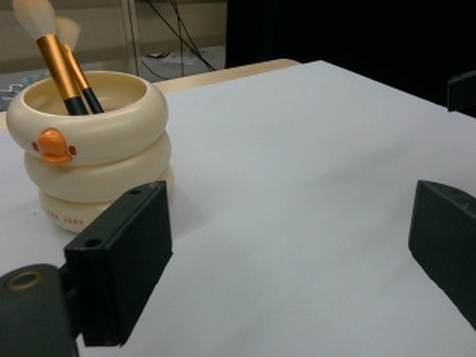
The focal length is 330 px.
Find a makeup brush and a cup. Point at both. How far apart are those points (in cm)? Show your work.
Makeup brush: pixel (35, 11), depth ≈ 22.3 cm
Cup: pixel (97, 154), depth ≈ 20.2 cm
Gap across the image ≈ 11.4 cm
Depth gap = 22.3 - 20.2 = 2.1 cm
Straight-line distance = √(gap across the image² + depth gap²) = √(11.4² + 2.1²) = 11.6 cm
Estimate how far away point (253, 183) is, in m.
0.323
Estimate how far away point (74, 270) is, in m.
0.065
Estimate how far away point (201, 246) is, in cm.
25.2
